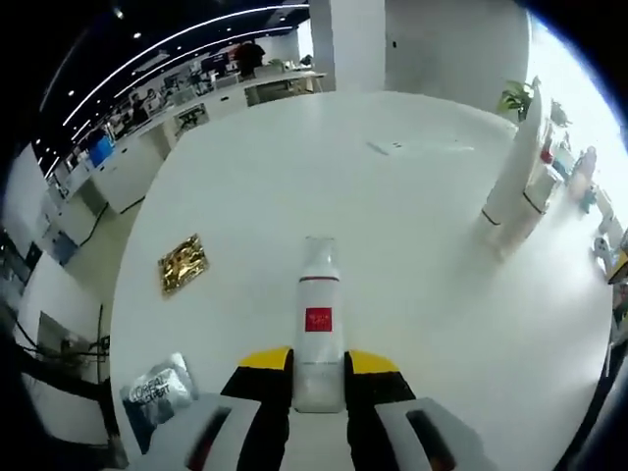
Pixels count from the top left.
Relative to the camera, the surface at (348, 371) sits at a depth of 9 cm.
Relative to the camera, the surface at (423, 249) sits at a depth of 19 cm.
Relative to the camera, the surface at (414, 370) sits at a depth of 13 cm.
Relative to the camera, the surface at (192, 185) sits at a depth of 29 cm.
Relative to the camera, the surface at (351, 262) sits at a depth of 18 cm.
Relative to the camera, the surface at (339, 133) sits at a depth of 35 cm.
The range from the camera to the surface at (494, 263) is 17 cm.
